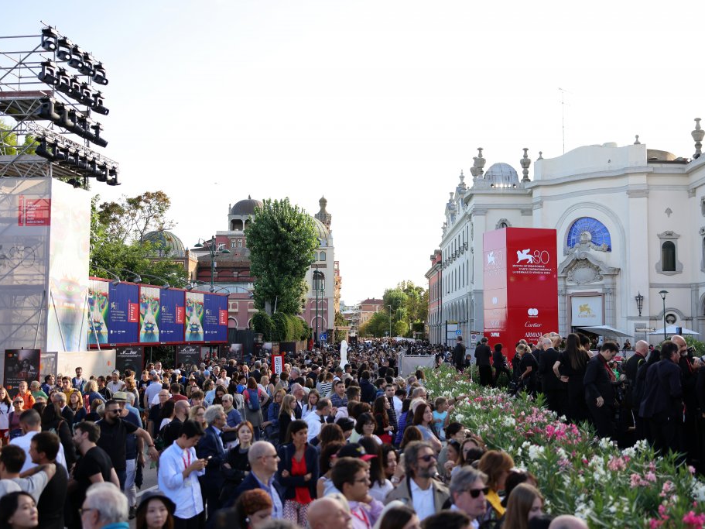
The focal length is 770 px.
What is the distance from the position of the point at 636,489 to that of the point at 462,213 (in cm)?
6906

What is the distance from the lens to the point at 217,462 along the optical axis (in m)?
8.20

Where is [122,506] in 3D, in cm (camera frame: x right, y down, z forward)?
(-140, 147, 474)

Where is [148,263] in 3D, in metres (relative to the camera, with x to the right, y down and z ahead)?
(-15.35, -0.06, 58.56)

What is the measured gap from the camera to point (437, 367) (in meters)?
27.8

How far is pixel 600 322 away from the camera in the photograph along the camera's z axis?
54296 mm

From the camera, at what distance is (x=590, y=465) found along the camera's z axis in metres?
6.51

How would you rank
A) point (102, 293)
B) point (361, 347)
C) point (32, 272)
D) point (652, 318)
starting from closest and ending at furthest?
point (32, 272) → point (102, 293) → point (652, 318) → point (361, 347)

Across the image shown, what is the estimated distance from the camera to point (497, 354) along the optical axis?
19165 millimetres

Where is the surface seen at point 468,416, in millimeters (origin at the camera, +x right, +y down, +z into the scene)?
(1635, 2137, 10859)

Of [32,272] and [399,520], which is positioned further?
[32,272]

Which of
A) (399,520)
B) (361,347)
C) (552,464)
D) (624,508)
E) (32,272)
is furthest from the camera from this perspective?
(361,347)

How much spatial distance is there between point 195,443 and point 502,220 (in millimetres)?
57671

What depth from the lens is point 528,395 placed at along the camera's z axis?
13173mm

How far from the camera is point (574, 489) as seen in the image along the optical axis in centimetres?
583

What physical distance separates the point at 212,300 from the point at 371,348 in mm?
24973

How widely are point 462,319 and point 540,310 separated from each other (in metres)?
55.1

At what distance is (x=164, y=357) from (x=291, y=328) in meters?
18.9

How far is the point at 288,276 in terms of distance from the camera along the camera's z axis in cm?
5811

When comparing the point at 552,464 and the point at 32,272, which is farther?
the point at 32,272

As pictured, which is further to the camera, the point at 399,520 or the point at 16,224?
the point at 16,224

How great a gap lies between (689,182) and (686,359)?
46.9 meters

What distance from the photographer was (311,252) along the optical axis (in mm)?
59556
